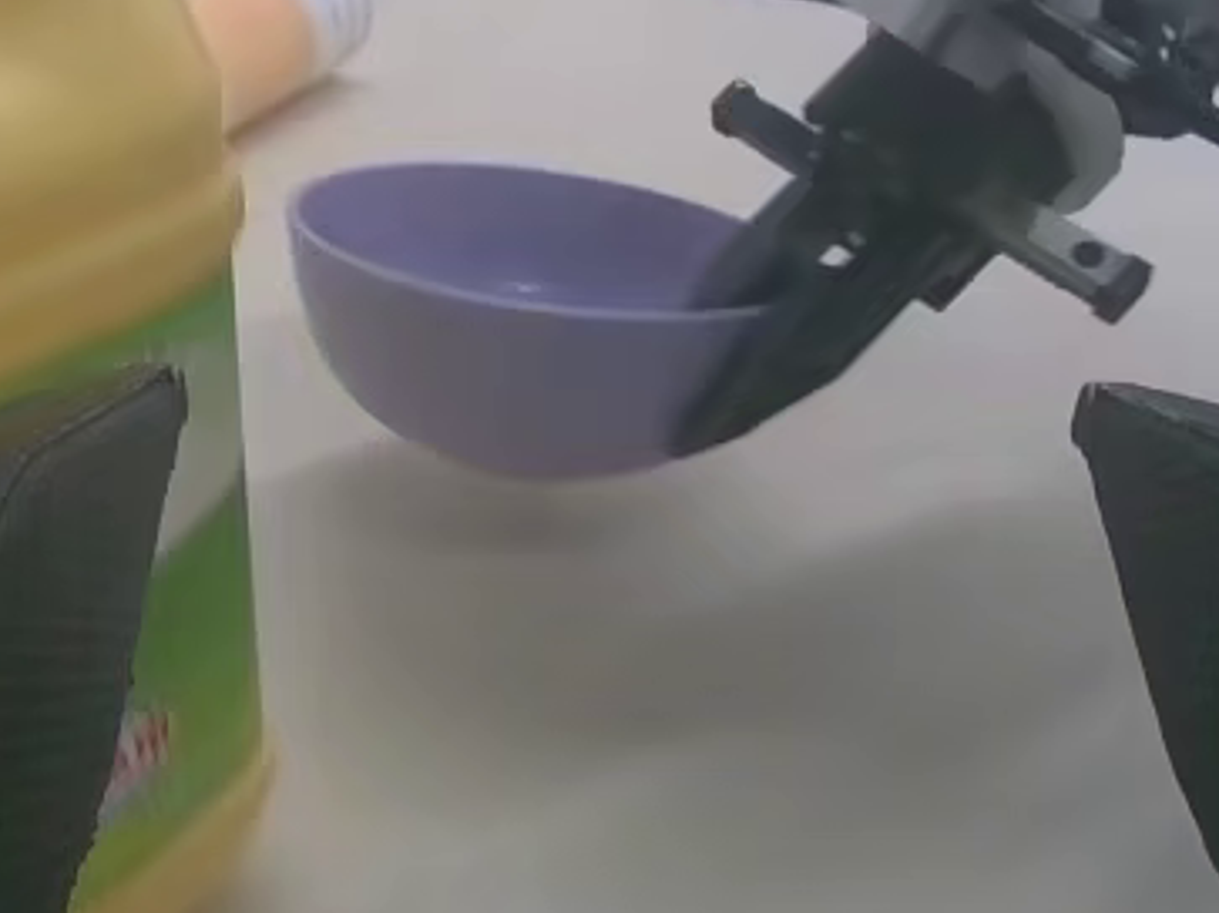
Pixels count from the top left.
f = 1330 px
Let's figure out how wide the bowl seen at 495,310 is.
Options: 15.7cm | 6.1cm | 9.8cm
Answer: 9.8cm
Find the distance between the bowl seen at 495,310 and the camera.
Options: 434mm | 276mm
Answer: 276mm
